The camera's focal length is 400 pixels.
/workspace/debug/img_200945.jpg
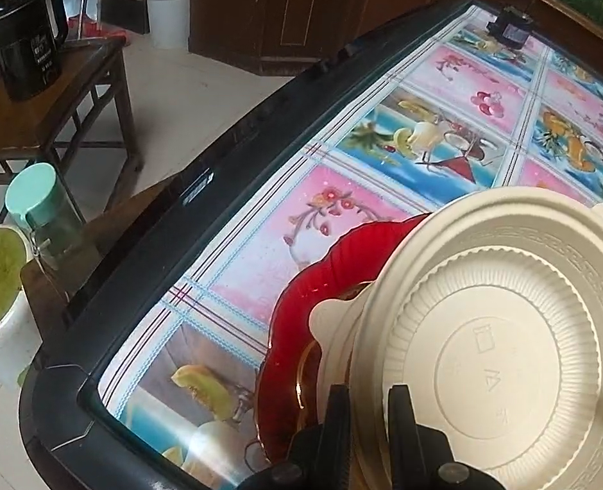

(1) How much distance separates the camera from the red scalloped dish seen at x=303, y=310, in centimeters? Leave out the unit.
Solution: 17.3
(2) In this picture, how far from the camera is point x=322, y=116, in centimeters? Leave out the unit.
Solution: 32.1
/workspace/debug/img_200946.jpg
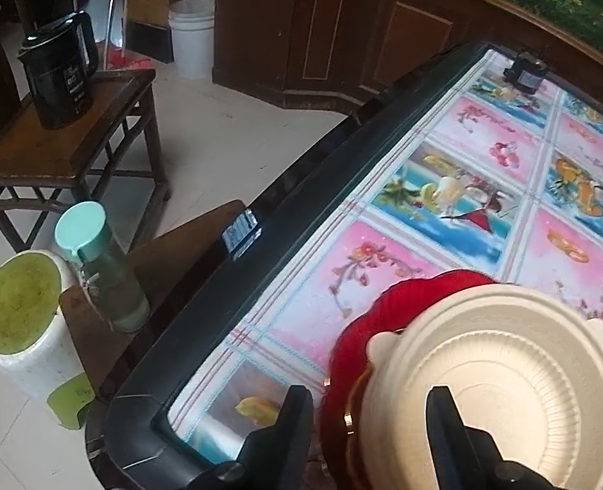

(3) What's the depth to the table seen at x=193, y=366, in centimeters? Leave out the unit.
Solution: 23.8
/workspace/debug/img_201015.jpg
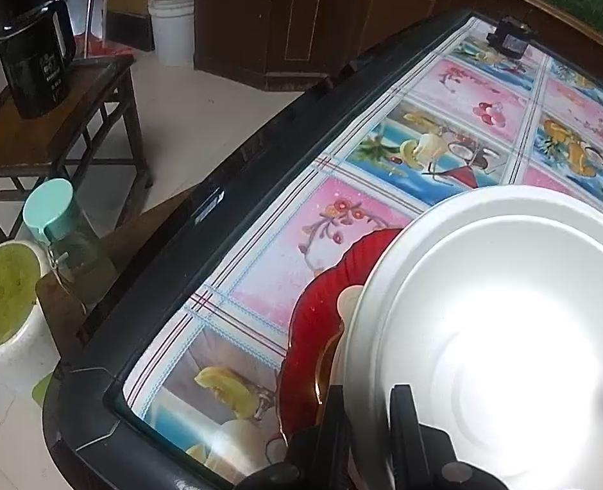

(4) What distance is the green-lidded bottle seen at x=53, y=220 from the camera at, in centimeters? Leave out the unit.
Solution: 34.0
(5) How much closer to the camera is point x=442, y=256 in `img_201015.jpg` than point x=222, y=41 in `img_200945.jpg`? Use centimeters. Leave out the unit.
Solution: 140.0
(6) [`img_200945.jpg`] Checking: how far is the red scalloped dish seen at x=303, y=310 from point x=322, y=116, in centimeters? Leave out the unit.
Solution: 20.2
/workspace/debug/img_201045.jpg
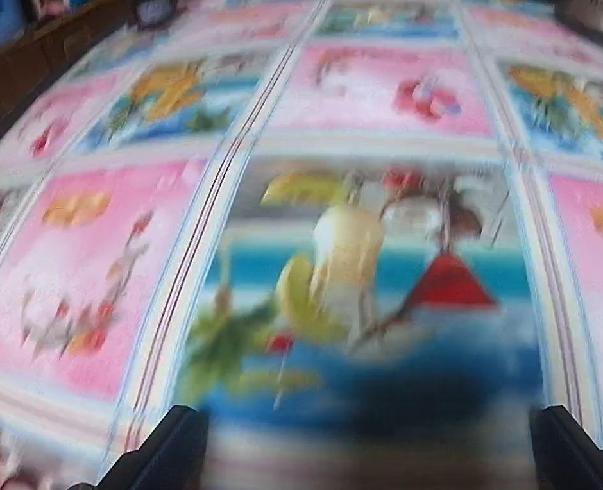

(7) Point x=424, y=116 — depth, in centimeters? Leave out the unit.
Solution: 20.3
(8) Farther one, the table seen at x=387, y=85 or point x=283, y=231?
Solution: table seen at x=387, y=85
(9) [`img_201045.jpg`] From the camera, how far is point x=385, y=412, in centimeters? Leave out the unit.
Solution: 10.8
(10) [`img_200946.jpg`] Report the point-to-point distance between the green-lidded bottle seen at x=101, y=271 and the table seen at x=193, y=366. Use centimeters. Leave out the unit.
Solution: 23.5
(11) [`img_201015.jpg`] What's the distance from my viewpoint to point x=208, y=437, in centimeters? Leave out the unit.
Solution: 18.5
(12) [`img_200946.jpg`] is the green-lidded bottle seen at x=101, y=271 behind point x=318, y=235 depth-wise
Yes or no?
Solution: Yes.
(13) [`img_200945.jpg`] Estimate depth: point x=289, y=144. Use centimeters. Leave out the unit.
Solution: 29.7
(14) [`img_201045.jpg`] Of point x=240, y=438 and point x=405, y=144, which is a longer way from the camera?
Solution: point x=405, y=144
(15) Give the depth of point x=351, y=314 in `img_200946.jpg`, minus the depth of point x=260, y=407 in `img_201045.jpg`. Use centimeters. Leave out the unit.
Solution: 15.8
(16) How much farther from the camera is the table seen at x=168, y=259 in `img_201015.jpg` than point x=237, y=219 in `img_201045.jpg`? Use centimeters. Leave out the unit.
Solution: 7.9
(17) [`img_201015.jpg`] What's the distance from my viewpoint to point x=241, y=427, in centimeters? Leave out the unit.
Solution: 19.0
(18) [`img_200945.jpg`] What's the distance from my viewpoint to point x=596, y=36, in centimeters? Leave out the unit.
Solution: 87.8
